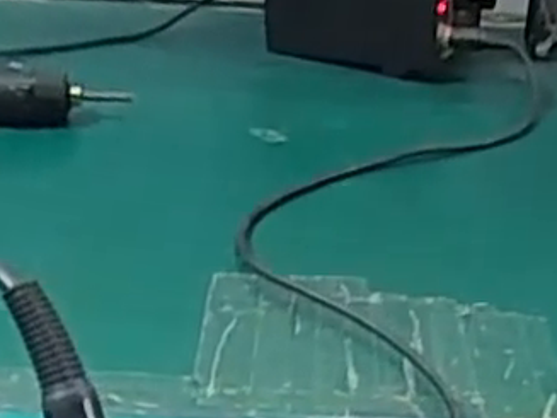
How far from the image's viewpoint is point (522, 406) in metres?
0.50

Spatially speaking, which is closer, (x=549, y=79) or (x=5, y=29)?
(x=549, y=79)

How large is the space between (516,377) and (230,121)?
32.9cm

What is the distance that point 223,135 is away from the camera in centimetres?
76.6

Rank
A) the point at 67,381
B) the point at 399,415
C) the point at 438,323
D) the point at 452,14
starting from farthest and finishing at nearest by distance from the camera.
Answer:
the point at 452,14 → the point at 438,323 → the point at 399,415 → the point at 67,381

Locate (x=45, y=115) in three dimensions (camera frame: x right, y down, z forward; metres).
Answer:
(-0.152, -0.061, 0.751)

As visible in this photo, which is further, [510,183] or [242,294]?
[510,183]

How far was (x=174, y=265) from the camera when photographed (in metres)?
0.71

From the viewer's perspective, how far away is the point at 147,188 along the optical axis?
2.388 ft

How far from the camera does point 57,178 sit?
73.3 centimetres

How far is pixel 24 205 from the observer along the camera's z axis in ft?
2.36

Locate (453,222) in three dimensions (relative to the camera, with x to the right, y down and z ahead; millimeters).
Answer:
(110, 9, 708)

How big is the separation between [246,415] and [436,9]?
445 mm

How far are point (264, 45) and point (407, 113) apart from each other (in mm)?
152

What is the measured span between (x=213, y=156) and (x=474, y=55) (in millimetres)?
236

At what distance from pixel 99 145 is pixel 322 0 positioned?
0.21 metres

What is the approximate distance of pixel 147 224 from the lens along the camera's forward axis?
0.72 metres

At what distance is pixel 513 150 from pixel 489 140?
17mm

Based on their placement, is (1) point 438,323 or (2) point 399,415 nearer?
(2) point 399,415

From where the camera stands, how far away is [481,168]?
744 millimetres

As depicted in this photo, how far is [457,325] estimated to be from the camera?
560 millimetres

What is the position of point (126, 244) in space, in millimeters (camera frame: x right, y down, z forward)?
(-95, 23, 716)

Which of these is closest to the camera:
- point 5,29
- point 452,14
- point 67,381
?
point 67,381
